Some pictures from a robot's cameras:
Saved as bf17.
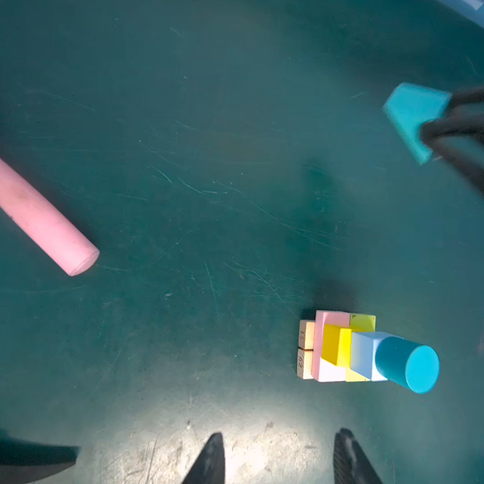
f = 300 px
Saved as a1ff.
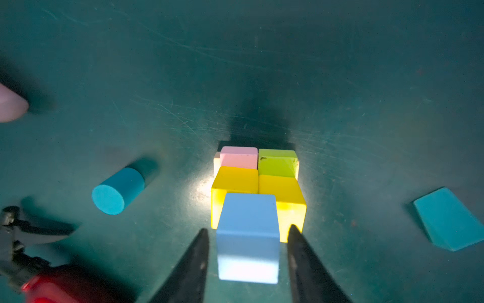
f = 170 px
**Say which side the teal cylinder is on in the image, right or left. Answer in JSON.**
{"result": "left"}

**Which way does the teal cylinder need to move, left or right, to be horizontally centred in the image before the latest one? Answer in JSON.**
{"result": "left"}

